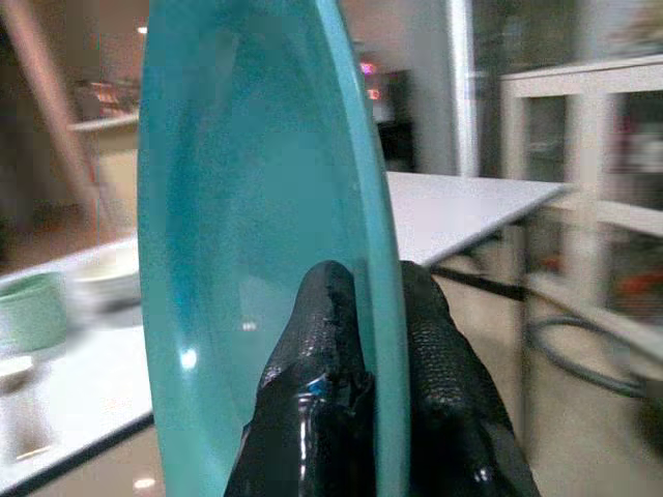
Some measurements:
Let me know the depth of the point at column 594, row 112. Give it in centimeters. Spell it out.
One hundred seven centimetres
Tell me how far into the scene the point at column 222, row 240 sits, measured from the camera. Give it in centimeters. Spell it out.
Eighteen centimetres
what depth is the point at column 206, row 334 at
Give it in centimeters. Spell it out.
Twenty centimetres
